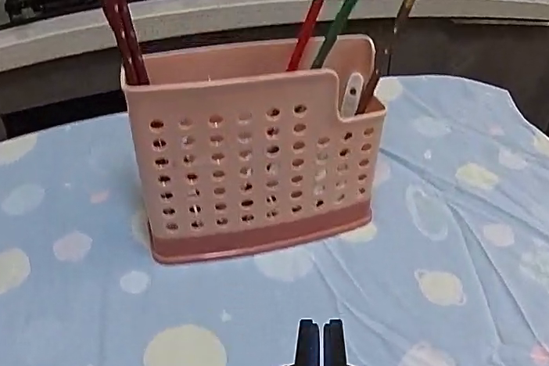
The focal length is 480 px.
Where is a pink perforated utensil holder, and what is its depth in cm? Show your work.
Position in the image: (254, 162)
Edge pixels: (138, 162), (382, 129)
Span in pixels = √((382 - 138)² + (162 - 129)²) = 246 px
Physical span ≈ 17.7 cm
Depth = focal length · physical span / span in pixels = 480 · 17.7 / 246 = 34.5 cm
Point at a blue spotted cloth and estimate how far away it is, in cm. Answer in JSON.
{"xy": [47, 326], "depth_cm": 29.7}
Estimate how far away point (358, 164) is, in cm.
36.9
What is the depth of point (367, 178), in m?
0.384
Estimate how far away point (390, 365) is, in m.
0.300
